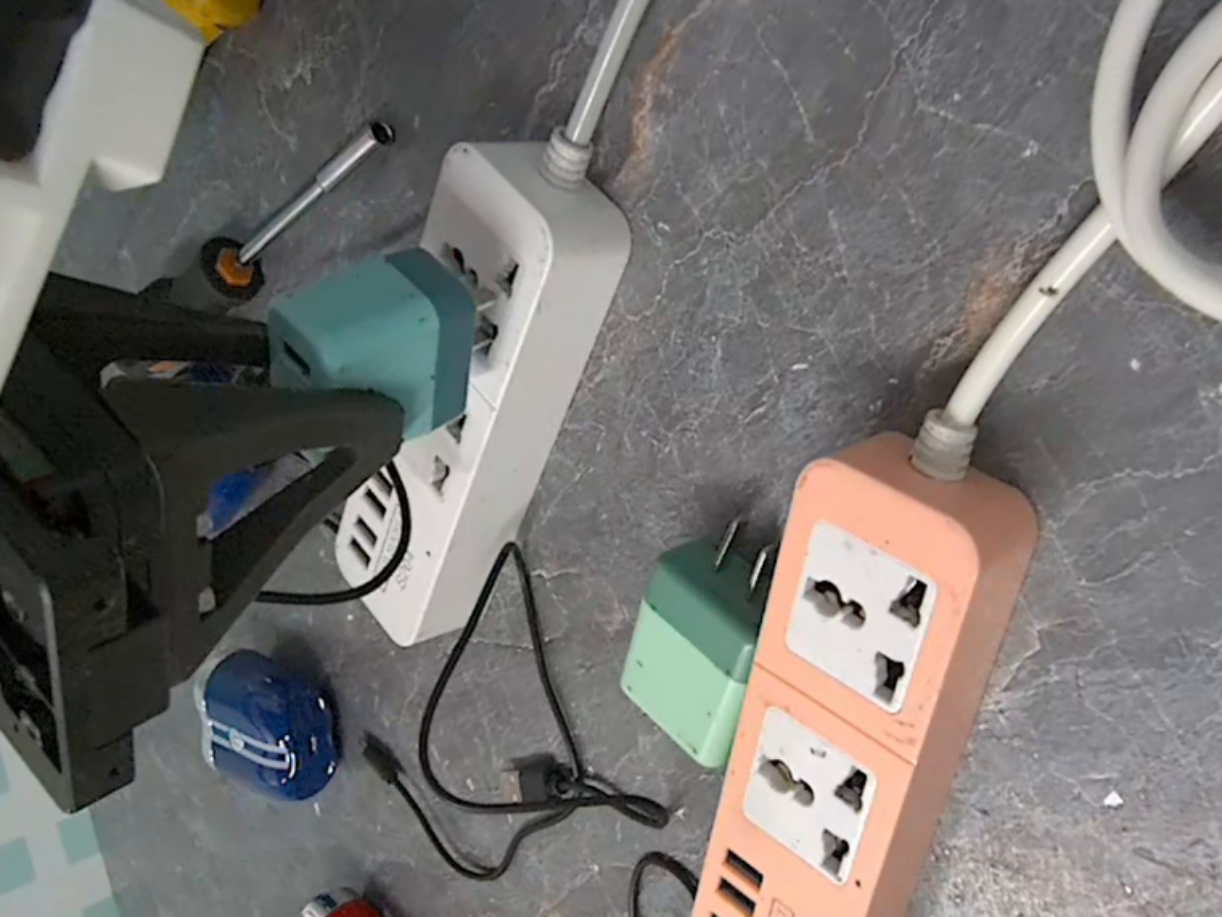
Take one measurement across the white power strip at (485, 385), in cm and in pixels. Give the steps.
Real size ≈ 15.1 cm
Opposite edges: (413, 643), (545, 175)
Apparent size = √((545 − 413)² + (643 − 175)²) = 486 px
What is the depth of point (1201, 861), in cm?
24.5
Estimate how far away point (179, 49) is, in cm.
18.5
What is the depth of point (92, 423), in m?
0.210
